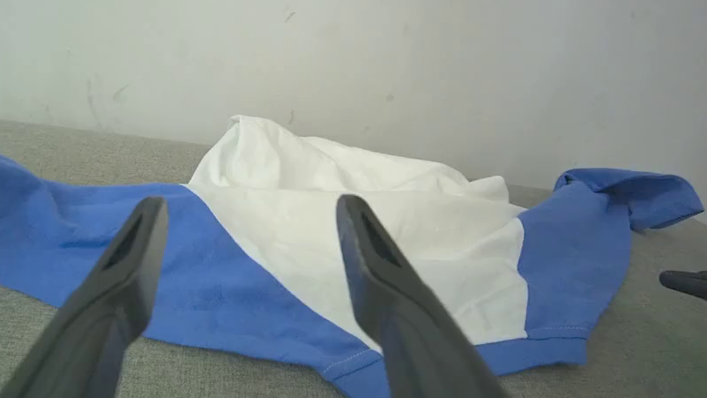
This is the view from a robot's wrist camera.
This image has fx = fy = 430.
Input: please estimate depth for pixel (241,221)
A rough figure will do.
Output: 28 cm
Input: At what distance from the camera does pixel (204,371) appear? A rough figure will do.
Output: 21 cm
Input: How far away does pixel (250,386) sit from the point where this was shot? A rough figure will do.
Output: 21 cm
